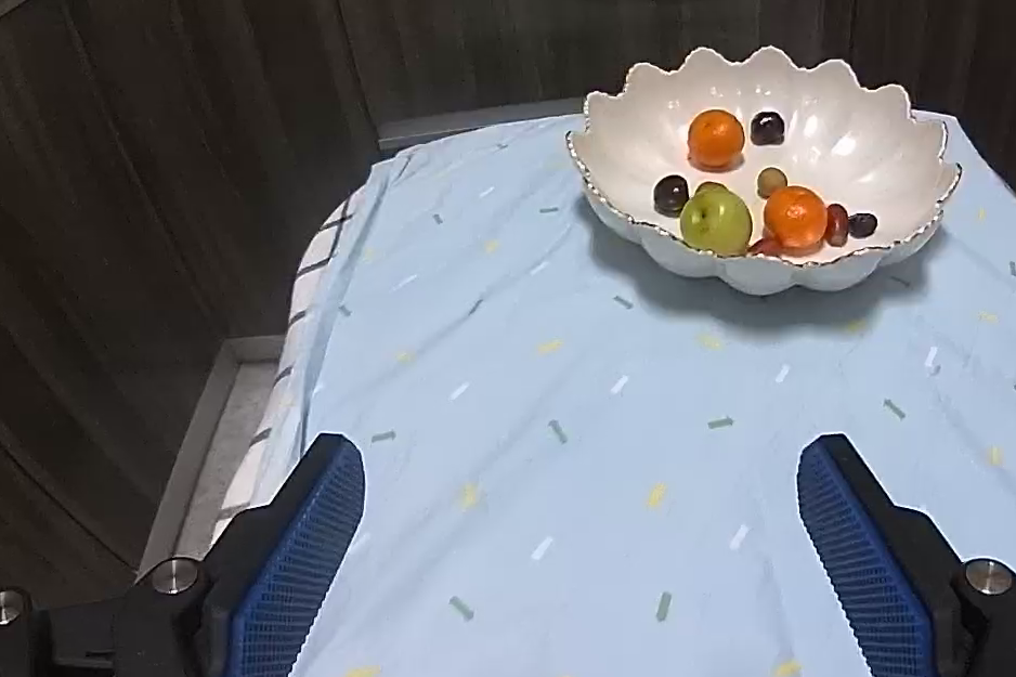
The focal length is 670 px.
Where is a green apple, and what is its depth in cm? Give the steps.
Location: (711, 221)
Endpoints: (682, 209), (751, 226)
Size in pixels = sqrt((751 - 682)**2 + (226 - 209)**2) = 71 px
Physical size ~ 4.7 cm
Depth = focal length * physical size / size in pixels = 670 * 4.7 / 71 = 44.4 cm
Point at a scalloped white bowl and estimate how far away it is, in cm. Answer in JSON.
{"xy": [856, 143], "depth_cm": 51.5}
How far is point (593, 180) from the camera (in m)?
0.449
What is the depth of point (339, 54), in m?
0.709
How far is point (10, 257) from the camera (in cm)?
53.7
